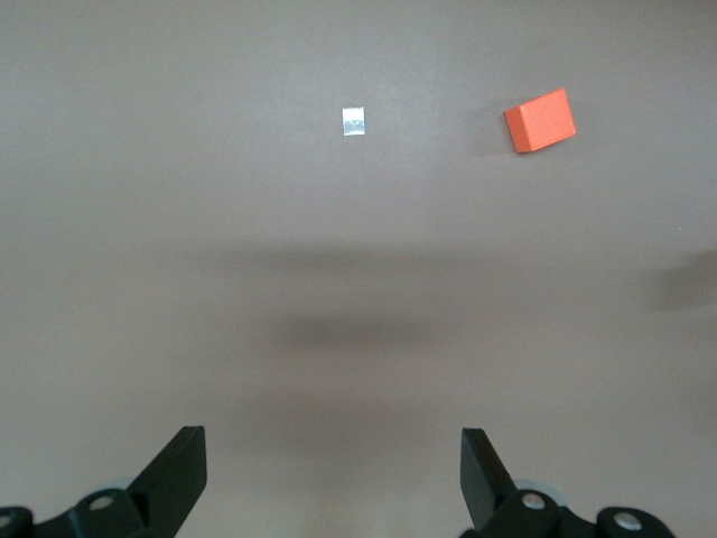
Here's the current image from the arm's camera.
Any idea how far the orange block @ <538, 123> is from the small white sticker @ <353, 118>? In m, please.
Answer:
0.199 m
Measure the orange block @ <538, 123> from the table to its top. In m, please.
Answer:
0.048 m
